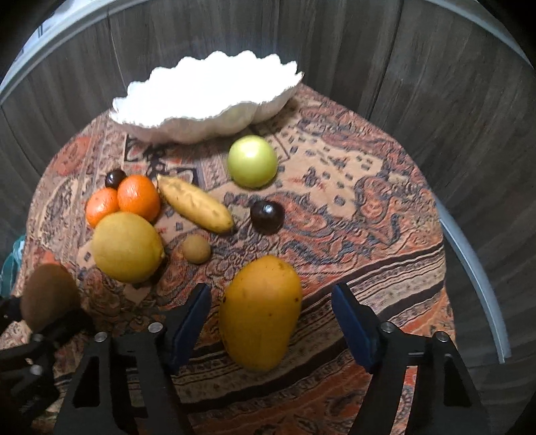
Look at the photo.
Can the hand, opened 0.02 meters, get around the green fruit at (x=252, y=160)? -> No.
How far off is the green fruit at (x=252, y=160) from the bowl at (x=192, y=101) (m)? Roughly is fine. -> 0.23 meters.
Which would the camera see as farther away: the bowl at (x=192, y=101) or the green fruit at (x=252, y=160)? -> The bowl.
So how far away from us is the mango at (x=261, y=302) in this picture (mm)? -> 112 millimeters.
